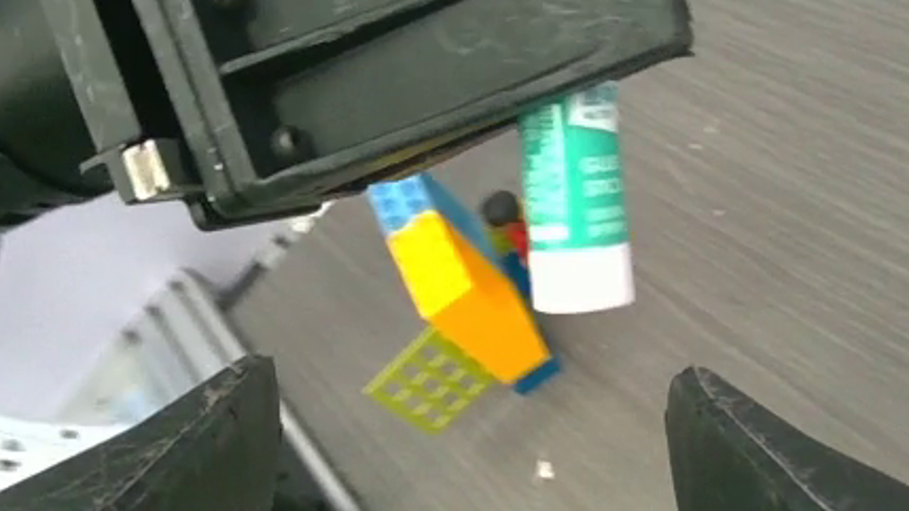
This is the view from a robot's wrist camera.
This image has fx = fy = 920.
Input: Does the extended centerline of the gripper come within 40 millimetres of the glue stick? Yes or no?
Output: Yes
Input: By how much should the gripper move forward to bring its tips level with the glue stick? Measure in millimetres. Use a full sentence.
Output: Measured along the approach axis, the fingertips are short of the glue stick by 33 millimetres.
